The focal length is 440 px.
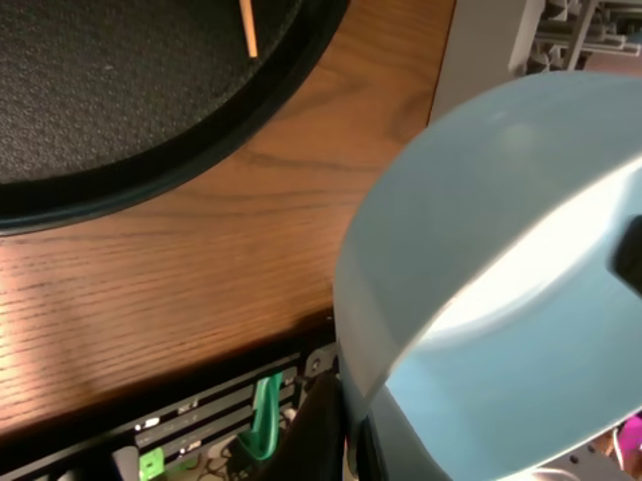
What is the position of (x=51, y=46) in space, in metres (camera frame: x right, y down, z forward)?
(-0.108, -0.079, 0.181)

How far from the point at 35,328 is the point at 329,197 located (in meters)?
0.197

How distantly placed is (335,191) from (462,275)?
0.270 metres

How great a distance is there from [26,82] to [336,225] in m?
0.217

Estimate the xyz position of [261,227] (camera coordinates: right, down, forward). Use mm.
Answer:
(-40, -9, 298)

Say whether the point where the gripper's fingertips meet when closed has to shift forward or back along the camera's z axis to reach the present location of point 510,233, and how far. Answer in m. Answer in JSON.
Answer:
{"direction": "back", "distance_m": 0.033}

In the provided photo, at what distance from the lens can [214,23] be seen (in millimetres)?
218

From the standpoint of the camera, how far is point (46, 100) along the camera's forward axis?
0.188 meters

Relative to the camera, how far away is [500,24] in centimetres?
31.0

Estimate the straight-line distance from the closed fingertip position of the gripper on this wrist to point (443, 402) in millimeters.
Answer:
60

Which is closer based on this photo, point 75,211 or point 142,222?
point 75,211

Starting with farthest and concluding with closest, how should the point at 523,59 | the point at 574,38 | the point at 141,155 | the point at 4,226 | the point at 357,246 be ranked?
the point at 523,59 > the point at 574,38 > the point at 141,155 > the point at 4,226 > the point at 357,246

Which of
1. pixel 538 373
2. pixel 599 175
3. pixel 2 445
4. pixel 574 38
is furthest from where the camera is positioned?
pixel 574 38

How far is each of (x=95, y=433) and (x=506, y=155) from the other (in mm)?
275

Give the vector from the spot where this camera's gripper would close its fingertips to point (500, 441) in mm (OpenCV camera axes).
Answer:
(53, 31, 40)

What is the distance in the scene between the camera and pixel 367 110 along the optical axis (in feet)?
1.041

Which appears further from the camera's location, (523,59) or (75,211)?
(523,59)

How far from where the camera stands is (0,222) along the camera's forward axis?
181 millimetres

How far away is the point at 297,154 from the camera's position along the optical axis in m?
0.292

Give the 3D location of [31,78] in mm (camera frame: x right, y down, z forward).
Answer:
(-116, -65, 181)

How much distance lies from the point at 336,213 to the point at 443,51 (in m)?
0.158

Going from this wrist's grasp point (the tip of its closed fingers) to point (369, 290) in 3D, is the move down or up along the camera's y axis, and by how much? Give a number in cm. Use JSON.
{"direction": "up", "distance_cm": 2.4}

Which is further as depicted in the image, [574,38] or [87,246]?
[574,38]

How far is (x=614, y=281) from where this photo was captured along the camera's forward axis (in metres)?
0.136

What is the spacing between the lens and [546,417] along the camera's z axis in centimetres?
13.7

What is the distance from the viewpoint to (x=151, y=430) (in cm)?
28.1

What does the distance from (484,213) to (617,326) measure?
10.6cm
